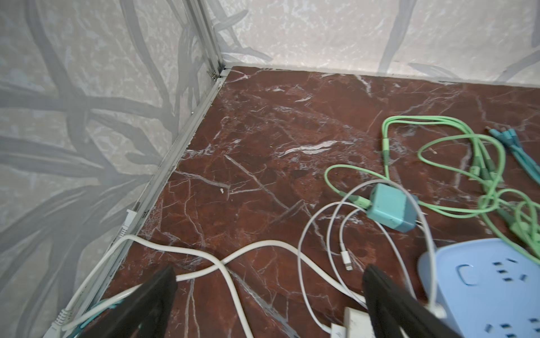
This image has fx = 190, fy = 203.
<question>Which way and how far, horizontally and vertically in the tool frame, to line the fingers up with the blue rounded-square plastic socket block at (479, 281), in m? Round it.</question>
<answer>Go 0.20 metres right and 0.08 metres down.</answer>
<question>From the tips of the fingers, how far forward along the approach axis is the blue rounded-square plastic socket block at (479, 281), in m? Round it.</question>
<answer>0.05 metres ahead.</answer>
